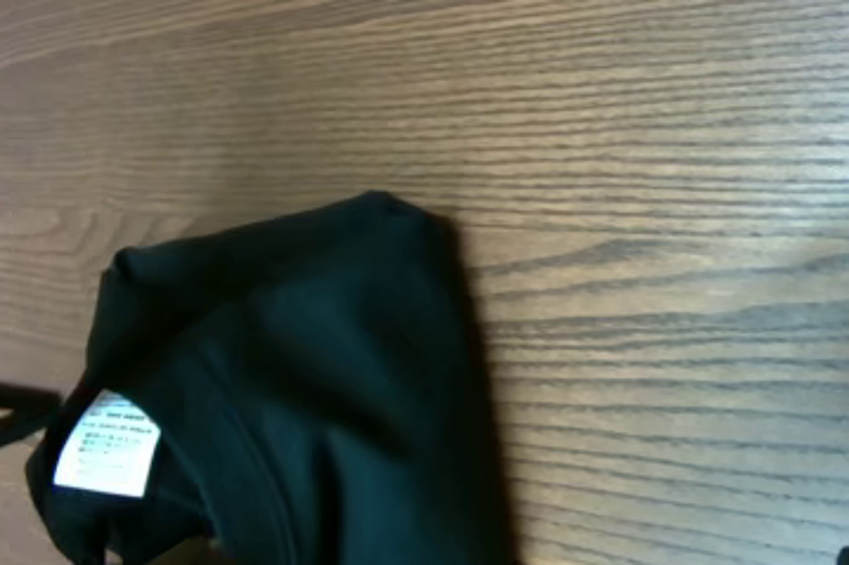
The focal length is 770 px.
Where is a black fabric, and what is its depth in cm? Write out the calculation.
Pixel: (284, 339)
Opposite edges: (53, 535), (493, 435)
Size in the image = √((493 − 53)² + (535 − 435)²) = 451 px
Actual size ≈ 14.5 cm
Distance from the camera = focal length × actual size ÷ size in the image = 770 × 14.5 ÷ 451 = 24.8 cm
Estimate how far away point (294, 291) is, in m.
0.267
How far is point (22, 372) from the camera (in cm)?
49.4
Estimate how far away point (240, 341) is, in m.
0.257
